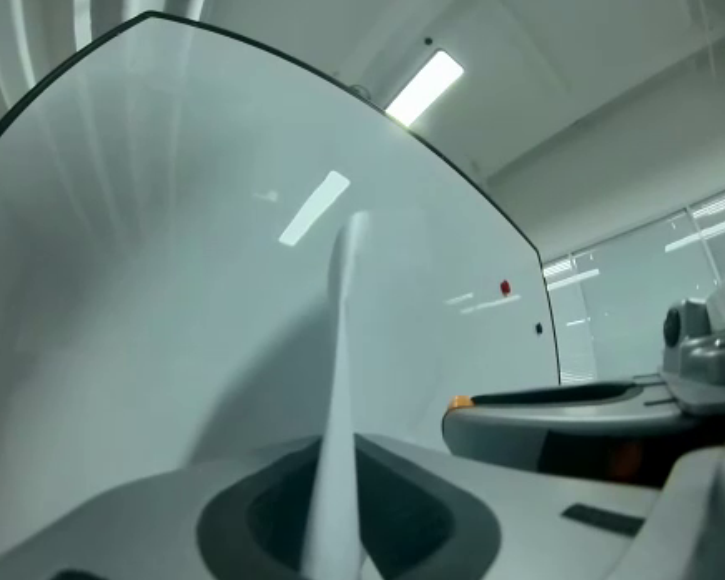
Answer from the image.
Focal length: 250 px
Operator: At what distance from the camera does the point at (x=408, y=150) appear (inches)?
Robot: 18 inches from the camera.
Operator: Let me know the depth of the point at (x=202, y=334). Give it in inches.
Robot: Its depth is about 6 inches.
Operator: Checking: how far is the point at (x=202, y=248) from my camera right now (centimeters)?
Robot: 18 centimeters from the camera.
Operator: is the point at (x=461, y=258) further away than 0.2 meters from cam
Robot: yes
